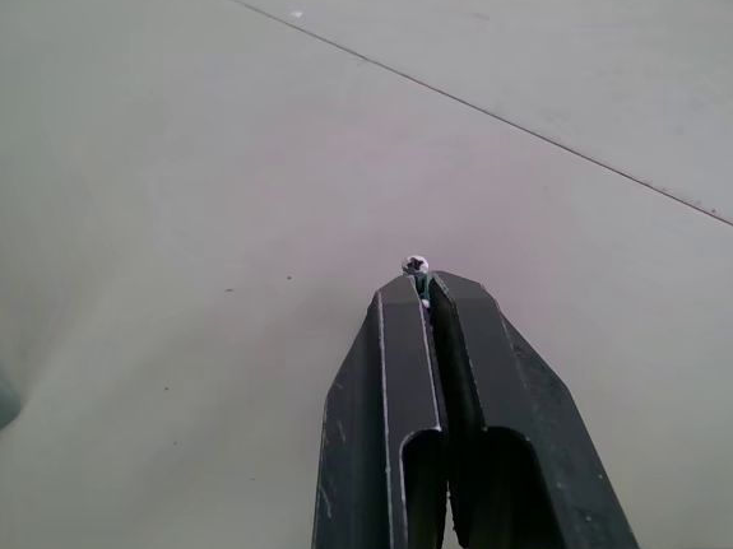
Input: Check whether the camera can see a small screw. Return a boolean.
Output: True
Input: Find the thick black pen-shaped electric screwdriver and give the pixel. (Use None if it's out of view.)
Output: None
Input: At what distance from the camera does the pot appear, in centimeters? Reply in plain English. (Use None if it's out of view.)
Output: None
